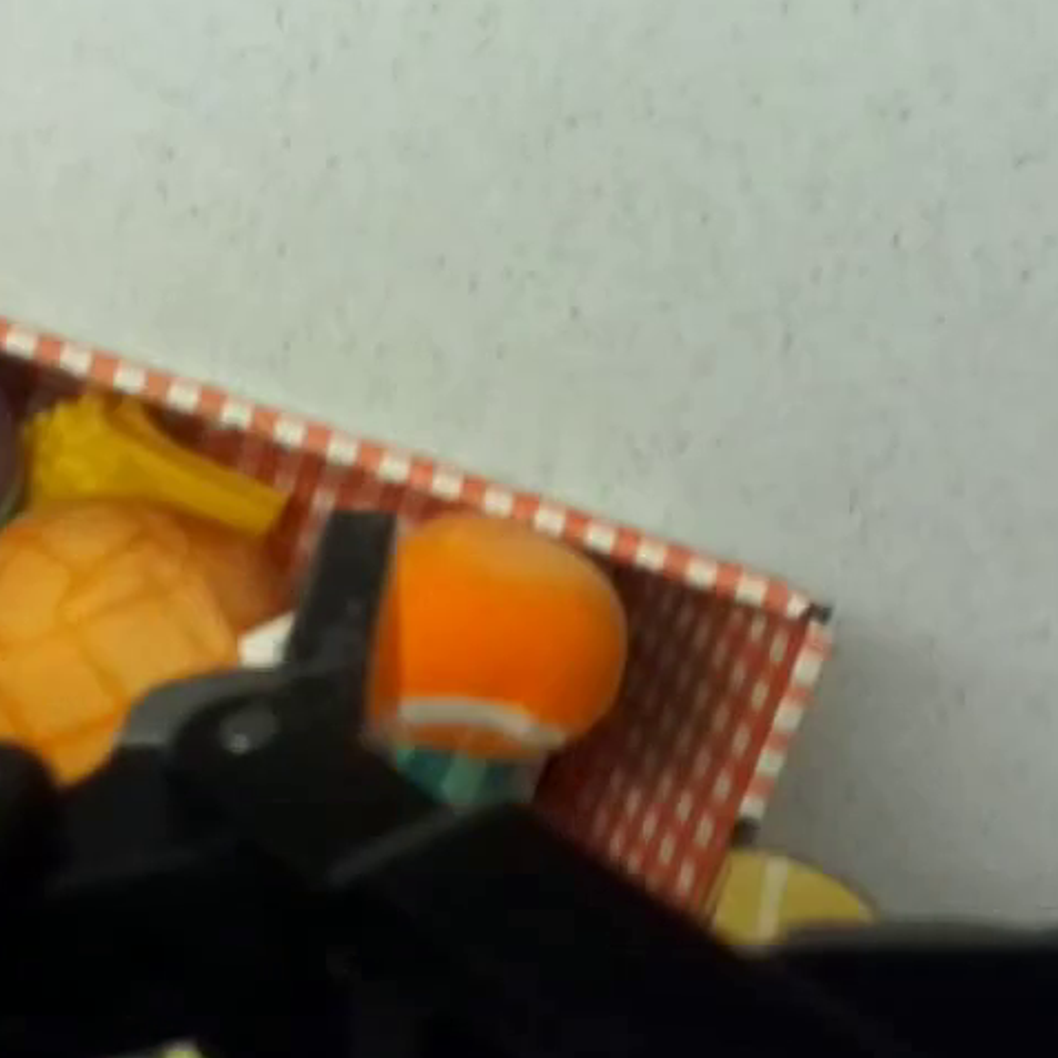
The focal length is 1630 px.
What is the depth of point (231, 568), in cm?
34.4
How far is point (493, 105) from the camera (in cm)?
40.1
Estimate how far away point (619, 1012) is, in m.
0.082
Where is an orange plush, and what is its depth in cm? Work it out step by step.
Pixel: (497, 633)
Edges: (481, 755), (523, 526)
Size in the image = sqrt((523 - 481)^2 + (755 - 526)^2) = 233 px
Physical size: about 4.2 cm
Depth = focal length * physical size / size in the image = 1630 * 4.2 / 233 = 29.4 cm
